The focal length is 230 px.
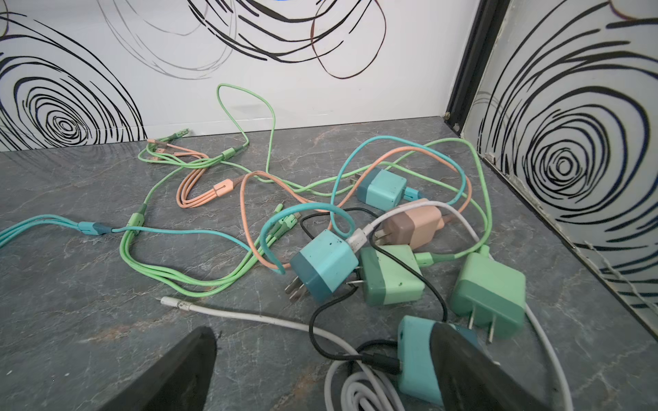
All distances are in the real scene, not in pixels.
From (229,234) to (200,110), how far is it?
30.2 cm

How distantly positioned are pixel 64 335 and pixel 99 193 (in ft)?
0.654

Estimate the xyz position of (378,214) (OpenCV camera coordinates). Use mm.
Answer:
(66, 12, 268)

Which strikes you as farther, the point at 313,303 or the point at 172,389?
the point at 313,303

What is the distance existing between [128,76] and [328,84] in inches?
13.97

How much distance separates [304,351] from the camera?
17.1 centimetres

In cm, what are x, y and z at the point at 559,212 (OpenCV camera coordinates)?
(30.0, 1.0, 28.9)

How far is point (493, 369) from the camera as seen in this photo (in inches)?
2.59

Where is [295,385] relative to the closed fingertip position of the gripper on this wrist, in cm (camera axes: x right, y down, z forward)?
(-1.7, 6.6, 6.3)

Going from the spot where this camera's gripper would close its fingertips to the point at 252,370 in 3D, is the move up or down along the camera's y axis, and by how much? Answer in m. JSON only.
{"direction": "down", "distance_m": 0.061}

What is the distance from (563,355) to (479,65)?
407 mm

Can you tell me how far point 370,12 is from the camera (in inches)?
14.29

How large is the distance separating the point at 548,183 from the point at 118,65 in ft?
2.235

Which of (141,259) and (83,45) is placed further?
(83,45)

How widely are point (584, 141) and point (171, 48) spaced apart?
1.923 ft

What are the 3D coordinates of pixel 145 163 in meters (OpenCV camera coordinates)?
(-0.282, -0.060, 0.369)

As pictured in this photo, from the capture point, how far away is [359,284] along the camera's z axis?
204mm

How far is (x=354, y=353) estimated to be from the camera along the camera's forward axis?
16.3 cm

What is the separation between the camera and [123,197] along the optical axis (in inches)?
12.23

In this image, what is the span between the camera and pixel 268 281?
21.4 centimetres

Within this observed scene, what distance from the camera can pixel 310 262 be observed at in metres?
0.184

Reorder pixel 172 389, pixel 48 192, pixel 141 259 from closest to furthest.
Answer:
pixel 172 389
pixel 141 259
pixel 48 192

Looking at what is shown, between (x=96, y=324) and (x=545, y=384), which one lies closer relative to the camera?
(x=545, y=384)

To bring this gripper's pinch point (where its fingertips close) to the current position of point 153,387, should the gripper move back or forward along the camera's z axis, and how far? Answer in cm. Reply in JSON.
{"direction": "back", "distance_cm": 3.2}

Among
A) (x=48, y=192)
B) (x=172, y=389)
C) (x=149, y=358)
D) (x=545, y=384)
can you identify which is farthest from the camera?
(x=48, y=192)

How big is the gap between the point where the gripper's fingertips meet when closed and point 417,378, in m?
0.082

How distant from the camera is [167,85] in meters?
0.415
